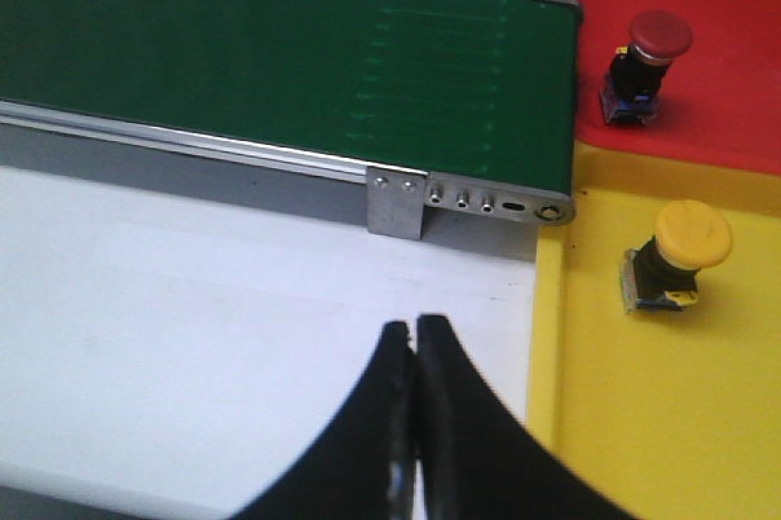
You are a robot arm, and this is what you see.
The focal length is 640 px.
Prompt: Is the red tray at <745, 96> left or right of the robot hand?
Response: That's right.

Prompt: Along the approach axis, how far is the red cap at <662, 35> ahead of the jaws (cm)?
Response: Roughly 30.3cm ahead of the tips.

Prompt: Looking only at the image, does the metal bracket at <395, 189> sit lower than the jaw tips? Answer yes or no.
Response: No.

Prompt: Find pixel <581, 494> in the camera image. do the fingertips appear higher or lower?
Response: In the camera image, the fingertips appear higher than pixel <581, 494>.

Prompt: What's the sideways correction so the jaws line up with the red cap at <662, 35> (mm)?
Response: It's 149mm right.

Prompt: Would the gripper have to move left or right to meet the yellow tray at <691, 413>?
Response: Hmm, right.

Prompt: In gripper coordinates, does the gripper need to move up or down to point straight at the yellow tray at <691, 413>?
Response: Shift down.

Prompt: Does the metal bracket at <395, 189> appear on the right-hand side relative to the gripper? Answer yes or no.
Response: no

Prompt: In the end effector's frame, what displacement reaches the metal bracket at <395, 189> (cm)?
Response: You'd move 1.3cm left, 5.0cm down and 23.4cm forward.

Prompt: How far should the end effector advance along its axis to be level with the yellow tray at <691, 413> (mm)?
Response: 184mm along the approach axis.

